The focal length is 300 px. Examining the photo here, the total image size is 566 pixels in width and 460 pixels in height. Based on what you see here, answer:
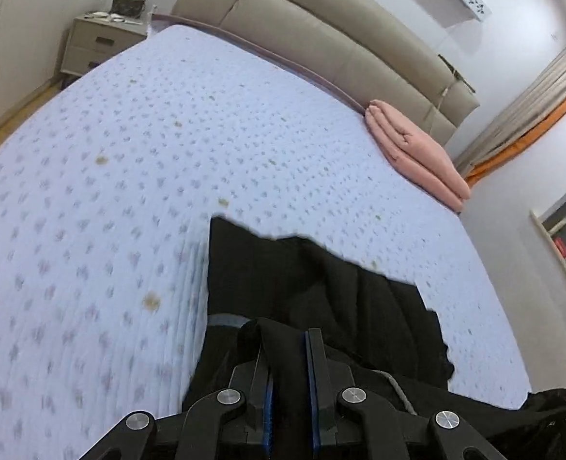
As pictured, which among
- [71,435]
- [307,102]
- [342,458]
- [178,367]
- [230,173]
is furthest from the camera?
[307,102]

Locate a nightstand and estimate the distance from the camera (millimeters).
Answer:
(99, 42), 1139 millimeters

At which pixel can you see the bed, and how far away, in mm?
[73,229], 315 mm

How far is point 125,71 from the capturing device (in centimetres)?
61.8

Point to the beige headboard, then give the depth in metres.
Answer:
(325, 35), 1.332 metres

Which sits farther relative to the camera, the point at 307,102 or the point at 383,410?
the point at 307,102

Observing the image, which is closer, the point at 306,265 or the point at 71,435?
the point at 71,435

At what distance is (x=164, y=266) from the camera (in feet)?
1.18

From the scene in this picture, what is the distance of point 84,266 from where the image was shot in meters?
0.30

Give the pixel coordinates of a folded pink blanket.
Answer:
(417,156)

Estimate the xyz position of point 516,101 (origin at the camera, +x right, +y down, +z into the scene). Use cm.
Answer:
(178.4, -105.6, 163.0)

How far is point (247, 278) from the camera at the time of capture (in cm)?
35.3

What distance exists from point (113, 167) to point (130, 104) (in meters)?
0.22

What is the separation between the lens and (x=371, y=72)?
1.47m

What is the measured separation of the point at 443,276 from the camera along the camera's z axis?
0.82m

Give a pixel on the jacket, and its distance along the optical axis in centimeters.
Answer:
(339, 301), 36.5 centimeters

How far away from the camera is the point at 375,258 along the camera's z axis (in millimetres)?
653

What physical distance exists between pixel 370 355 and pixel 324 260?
0.14 m

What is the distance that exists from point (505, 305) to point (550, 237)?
0.57 metres

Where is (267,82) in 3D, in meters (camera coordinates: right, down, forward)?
(-0.065, -0.588, 1.082)

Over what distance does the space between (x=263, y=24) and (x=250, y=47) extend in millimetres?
154

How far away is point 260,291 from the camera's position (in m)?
0.35
